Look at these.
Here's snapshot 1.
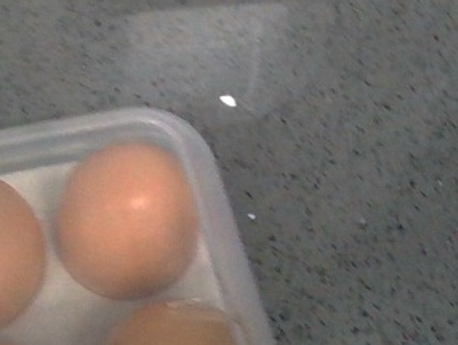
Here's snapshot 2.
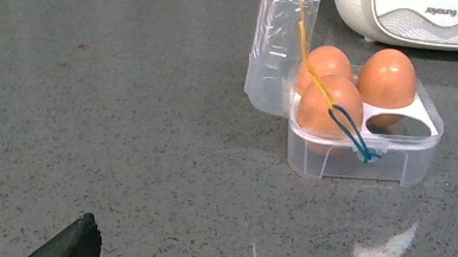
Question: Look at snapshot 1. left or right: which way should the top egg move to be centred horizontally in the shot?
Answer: right

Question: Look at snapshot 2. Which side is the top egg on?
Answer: right

